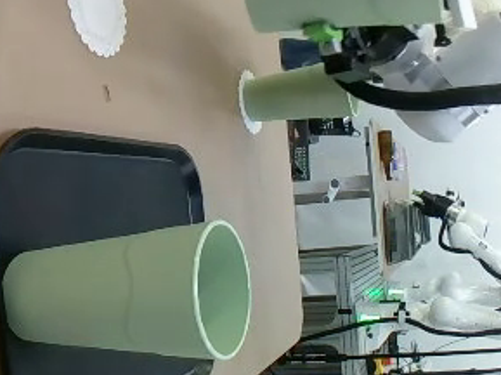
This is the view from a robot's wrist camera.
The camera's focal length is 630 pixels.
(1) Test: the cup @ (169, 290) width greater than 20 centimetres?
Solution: no
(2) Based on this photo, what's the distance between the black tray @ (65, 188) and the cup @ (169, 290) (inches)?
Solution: 7.7
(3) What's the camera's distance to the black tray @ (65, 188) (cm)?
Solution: 49.5
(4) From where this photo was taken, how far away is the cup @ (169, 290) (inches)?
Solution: 13.9
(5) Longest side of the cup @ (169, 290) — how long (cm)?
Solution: 17.0
